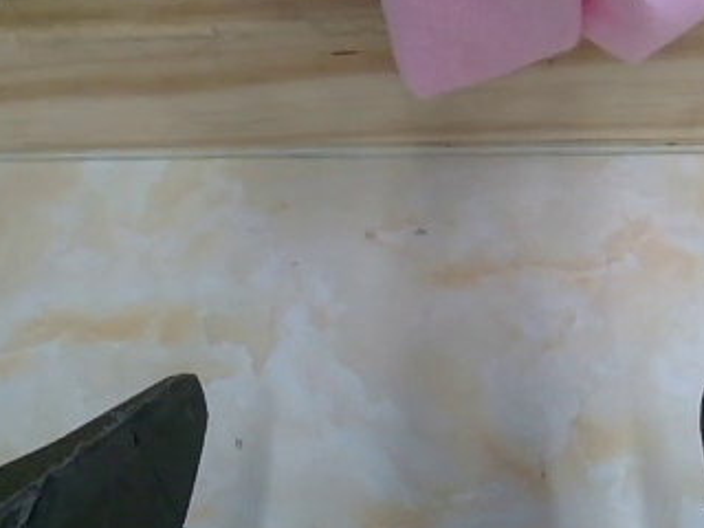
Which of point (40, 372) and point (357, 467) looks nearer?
point (357, 467)

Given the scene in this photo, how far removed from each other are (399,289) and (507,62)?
0.077 metres

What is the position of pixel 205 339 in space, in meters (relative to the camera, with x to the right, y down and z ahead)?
(-0.039, 0.021, 0.240)

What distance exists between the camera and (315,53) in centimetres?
23.1

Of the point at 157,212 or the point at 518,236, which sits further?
the point at 157,212

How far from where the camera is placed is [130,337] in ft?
0.800

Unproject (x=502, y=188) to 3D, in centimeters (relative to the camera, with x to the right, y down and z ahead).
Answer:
(4.5, -2.2, 25.1)

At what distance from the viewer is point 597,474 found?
201 millimetres

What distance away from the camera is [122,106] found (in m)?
0.257

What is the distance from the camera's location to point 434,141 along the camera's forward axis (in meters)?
0.259

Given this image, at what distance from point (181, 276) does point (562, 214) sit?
0.363 feet

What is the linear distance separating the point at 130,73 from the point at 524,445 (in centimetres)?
14.6

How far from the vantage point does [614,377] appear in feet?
0.701

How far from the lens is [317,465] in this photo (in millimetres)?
215

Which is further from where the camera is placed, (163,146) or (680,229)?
(163,146)

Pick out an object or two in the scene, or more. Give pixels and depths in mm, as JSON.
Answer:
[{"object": "marbled cream table", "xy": [436, 267], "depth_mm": 240}]

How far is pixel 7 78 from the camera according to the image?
9.92 inches

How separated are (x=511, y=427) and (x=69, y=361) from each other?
0.398 ft
